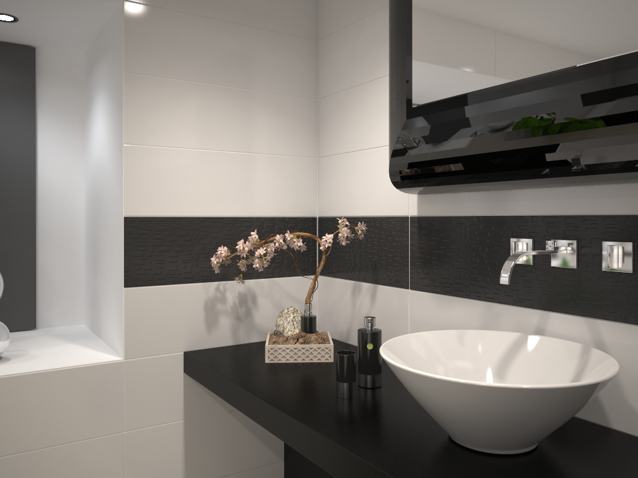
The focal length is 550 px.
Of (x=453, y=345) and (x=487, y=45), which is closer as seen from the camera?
(x=487, y=45)

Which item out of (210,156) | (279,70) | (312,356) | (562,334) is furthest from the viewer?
(279,70)

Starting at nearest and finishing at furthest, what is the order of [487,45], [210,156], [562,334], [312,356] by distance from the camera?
[487,45] < [562,334] < [312,356] < [210,156]

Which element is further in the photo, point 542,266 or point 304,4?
point 304,4

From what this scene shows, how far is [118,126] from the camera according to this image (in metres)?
2.21

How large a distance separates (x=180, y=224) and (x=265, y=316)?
57 cm

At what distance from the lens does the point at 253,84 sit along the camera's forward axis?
245 cm

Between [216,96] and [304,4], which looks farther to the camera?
[304,4]

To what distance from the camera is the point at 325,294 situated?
258 centimetres

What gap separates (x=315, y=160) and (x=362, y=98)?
422 millimetres

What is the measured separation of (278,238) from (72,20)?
4.25 feet

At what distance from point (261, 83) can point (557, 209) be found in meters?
1.42

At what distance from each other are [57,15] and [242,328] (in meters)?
1.53

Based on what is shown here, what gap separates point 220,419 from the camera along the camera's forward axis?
7.76ft

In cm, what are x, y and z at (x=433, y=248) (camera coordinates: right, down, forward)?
(41, 10, 198)

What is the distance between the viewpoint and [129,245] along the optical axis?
216cm

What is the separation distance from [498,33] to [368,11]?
995 mm

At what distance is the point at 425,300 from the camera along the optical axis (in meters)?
2.02

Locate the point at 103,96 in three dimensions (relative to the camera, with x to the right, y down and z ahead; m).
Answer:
(-0.96, -0.55, 2.45)

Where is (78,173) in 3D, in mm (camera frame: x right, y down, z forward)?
(-1239, -245, 2841)

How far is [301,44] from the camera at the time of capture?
258 cm

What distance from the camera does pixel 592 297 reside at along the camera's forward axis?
1484 millimetres

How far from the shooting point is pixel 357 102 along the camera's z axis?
93.2 inches
